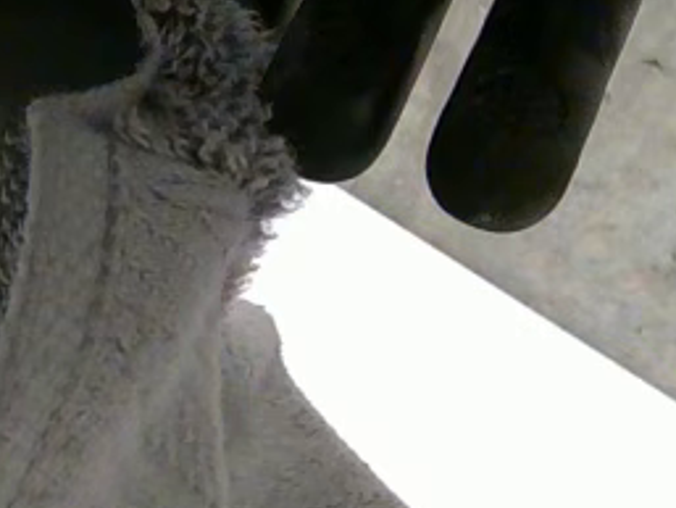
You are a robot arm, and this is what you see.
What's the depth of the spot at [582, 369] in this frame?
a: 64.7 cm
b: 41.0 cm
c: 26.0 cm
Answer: a: 64.7 cm
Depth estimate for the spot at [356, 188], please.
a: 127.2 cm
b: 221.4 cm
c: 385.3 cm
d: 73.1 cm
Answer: d: 73.1 cm
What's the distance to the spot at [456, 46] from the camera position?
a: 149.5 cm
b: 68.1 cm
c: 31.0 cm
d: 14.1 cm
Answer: b: 68.1 cm
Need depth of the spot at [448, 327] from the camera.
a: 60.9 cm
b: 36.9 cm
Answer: a: 60.9 cm
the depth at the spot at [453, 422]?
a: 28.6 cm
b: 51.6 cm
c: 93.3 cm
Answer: b: 51.6 cm
